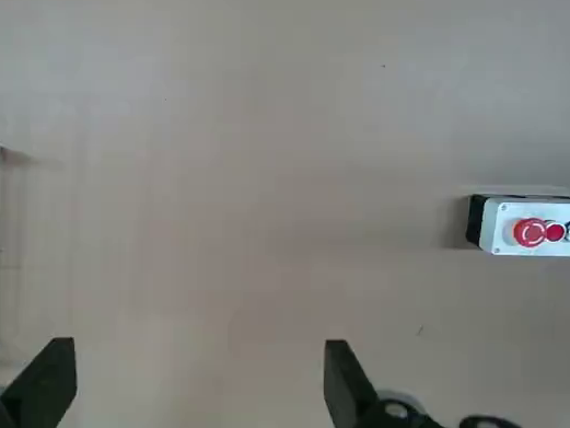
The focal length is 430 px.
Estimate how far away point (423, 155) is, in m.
0.60
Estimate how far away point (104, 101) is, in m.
0.59
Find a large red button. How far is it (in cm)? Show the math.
Pixel: (531, 230)
Opposite edges: (530, 218), (530, 246)
Size in pixels = 246 − 218 = 28 px
Real size ≈ 3.6 cm
Depth = focal length × real size / size in pixels = 430 × 3.6 / 28 = 55.3 cm
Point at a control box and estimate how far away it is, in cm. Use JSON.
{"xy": [509, 224], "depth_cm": 54.2}
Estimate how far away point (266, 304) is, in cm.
64.4
